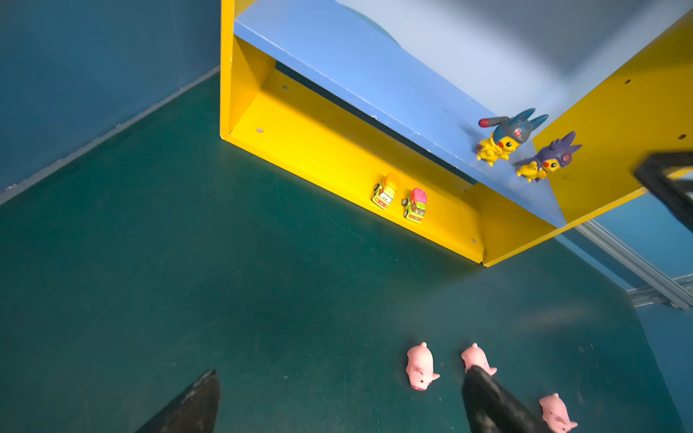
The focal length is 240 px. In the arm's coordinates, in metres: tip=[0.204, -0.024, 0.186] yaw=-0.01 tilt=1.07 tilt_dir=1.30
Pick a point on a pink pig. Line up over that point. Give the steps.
Pink pig: pixel (419, 367)
Going straight down, the gripper lands at: (264, 383)
Offset right in the picture ≈ 0.173 m
Offset up in the picture ≈ 0.016 m
Picture right, in the arm's axes = (cos(yaw), sin(yaw)) = (cos(-0.01), sin(-0.01)) = (1.000, -0.010)
Picture up, in the arm's axes = (-sin(yaw), cos(yaw)) = (0.010, 1.000)
Move = offset right * picture right + offset up * picture up = 0.173 * (1.000, -0.010) + 0.016 * (0.010, 1.000) = (0.173, 0.014) m
Goal = tip + move = (0.204, -0.024) + (0.173, 0.014) = (0.377, -0.010) m
Length of the move = sqrt(0.173^2 + 0.014^2) = 0.174 m
Lined up before the move (within 0.02 m)? 0.174 >= 0.02, so no
